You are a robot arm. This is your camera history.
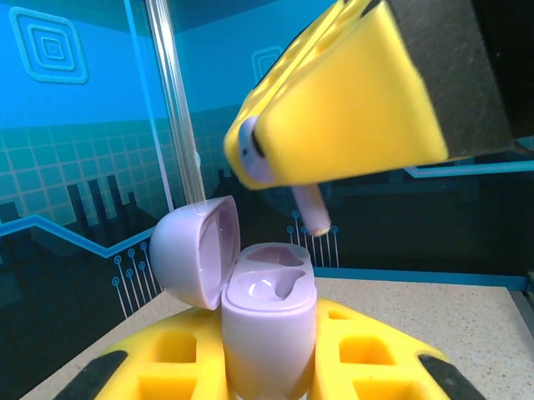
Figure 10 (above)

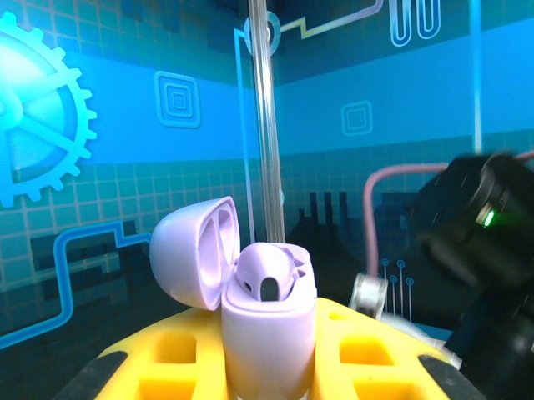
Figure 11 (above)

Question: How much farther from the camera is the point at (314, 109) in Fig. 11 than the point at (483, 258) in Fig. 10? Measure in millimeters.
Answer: 195

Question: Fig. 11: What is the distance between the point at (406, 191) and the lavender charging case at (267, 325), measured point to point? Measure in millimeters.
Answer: 731

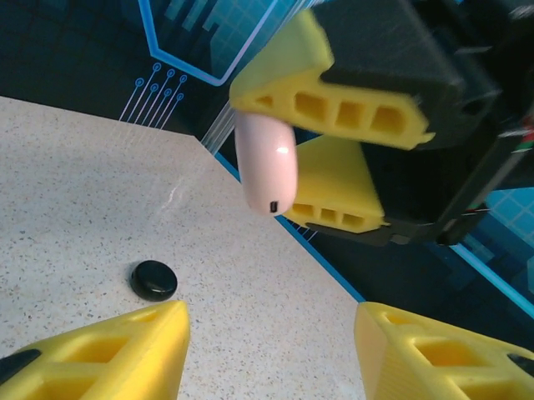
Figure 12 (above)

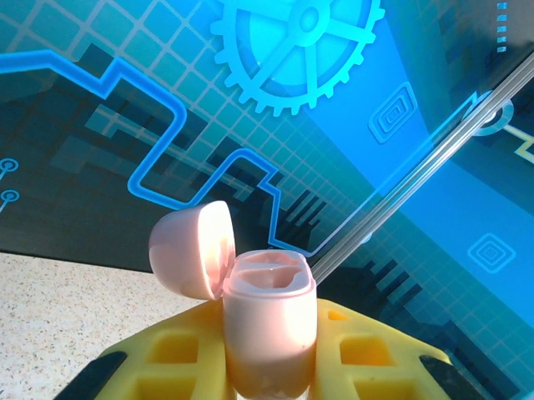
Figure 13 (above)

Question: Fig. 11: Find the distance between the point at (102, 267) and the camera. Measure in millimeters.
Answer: 578

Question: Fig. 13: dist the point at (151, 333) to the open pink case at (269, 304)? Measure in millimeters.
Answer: 28

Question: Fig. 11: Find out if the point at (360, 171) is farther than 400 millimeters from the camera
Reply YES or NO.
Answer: YES

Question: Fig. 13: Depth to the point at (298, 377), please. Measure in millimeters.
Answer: 64

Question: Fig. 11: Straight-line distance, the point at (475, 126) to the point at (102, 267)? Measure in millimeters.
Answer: 747

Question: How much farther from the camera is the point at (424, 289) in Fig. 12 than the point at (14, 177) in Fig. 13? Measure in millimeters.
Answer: 296

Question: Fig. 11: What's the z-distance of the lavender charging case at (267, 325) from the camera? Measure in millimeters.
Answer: 58

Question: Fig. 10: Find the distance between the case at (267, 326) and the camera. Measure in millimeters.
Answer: 59

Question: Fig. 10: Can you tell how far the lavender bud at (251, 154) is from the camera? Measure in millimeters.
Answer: 71

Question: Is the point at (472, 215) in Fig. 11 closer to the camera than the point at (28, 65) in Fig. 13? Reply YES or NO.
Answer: YES

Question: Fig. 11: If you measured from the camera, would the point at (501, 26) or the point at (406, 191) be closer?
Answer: point at (501, 26)

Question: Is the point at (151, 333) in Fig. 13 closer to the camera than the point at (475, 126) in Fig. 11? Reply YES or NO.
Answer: YES

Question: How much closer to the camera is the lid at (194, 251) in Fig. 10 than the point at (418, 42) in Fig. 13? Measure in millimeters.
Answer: 521

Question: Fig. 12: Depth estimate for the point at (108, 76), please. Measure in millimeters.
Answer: 544

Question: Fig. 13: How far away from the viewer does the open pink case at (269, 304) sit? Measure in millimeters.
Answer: 61

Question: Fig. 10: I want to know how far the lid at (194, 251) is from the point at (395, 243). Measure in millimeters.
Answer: 709

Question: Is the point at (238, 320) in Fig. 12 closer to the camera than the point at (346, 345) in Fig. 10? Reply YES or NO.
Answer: NO

